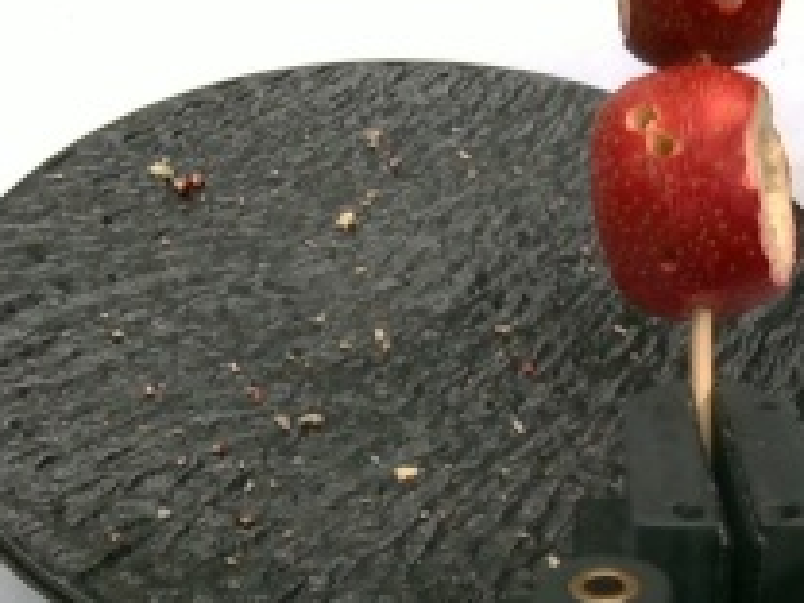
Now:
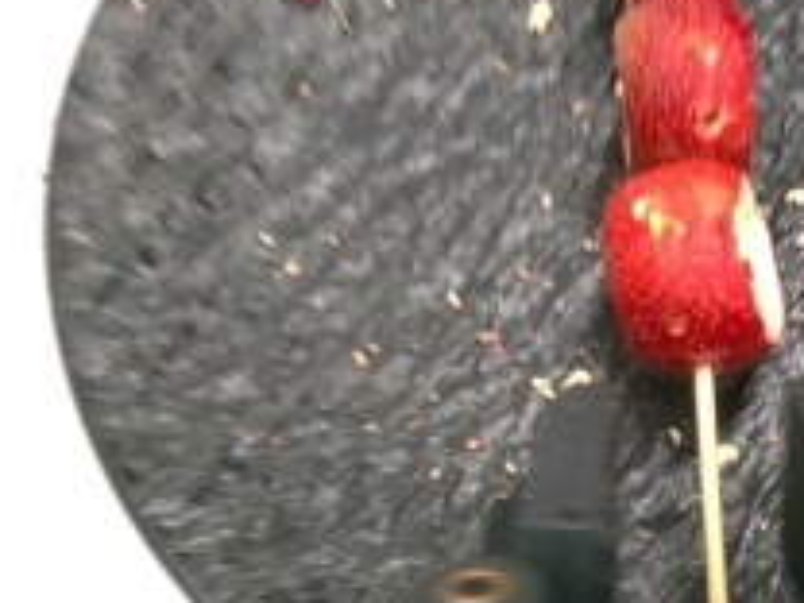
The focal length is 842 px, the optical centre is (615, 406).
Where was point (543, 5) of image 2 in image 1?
[348, 212]
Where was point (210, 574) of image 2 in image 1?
out of view
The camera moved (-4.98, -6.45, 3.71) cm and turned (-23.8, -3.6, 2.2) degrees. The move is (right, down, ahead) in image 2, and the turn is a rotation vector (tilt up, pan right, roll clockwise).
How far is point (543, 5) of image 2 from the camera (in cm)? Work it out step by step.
In image 1: (348, 212)
Lens distortion: small
Corrected for the turn = (348, 212) rotated by (23.8, 3.6, -2.2) degrees = (340, -201)
Disparity in y = -201 - 5 = -206 px
Pixels from centre = -201 - 406 = -607 px
Depth = (focal length * move down - pixels from centre * move ahead) / disparity = (842 * (-6.45) - (-607) * 3.71) / (-206) = (-5430.9 - (-2251.97)) / (-206) = -3178.93 / (-206) = 15.4 cm
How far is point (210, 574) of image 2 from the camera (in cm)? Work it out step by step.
In image 1: out of view, so can't triangulate
Estimated depth ≈ 10.8 cm
